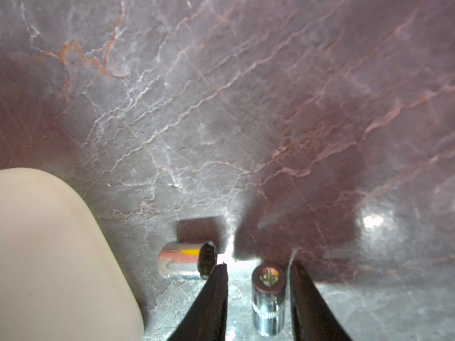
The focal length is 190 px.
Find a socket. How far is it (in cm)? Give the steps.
Position in the image: (268, 298)
Endpoints: (251, 299), (286, 299)
Size in the image = 286 - 251 = 35 px
Physical size ≈ 1.6 cm
Depth = focal length × physical size / size in the image = 190 × 1.6 / 35 = 8.7 cm
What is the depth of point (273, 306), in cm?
8.7
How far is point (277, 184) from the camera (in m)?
0.086
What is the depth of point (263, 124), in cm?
8.1
